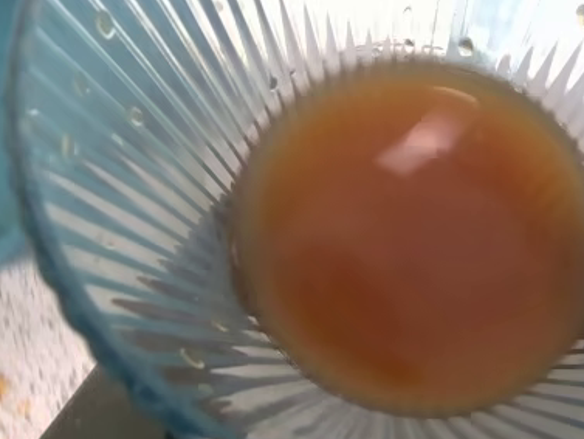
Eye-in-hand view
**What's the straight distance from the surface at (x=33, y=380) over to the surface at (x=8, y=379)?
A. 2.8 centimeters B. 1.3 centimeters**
B. 1.3 centimeters

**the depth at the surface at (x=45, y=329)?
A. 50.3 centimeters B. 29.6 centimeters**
B. 29.6 centimeters

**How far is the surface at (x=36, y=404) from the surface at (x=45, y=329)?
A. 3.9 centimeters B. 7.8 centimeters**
A. 3.9 centimeters

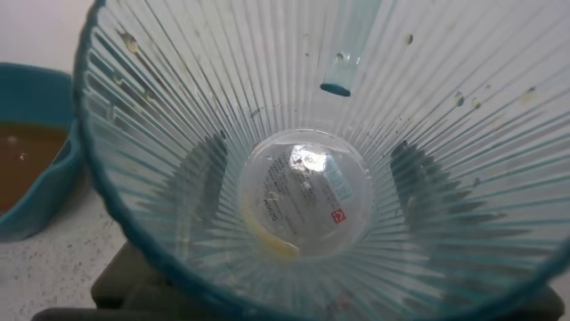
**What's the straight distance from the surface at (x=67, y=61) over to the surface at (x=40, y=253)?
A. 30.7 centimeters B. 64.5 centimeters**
A. 30.7 centimeters

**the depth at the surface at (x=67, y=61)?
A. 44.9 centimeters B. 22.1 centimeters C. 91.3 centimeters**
A. 44.9 centimeters

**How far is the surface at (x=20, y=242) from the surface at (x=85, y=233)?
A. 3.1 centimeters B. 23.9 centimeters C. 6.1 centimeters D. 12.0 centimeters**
C. 6.1 centimeters

